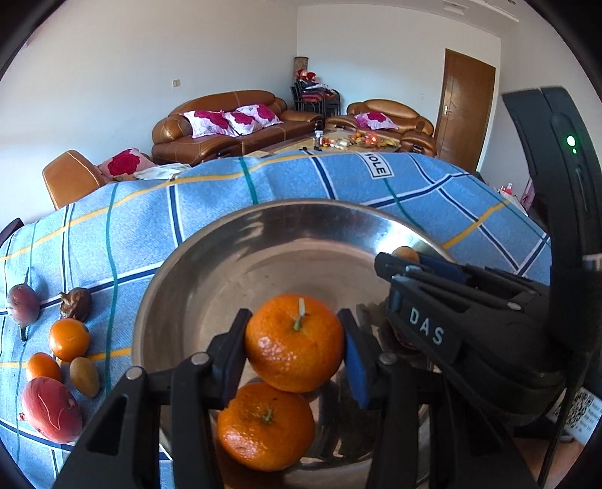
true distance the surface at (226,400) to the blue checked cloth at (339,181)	22.5 centimeters
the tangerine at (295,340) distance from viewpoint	8.8 centimeters
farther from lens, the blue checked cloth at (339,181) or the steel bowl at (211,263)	the blue checked cloth
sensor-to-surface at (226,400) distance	6.4 centimeters
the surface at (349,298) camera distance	17.8 centimeters
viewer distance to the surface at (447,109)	253.4 centimeters
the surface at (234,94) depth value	231.5 centimeters
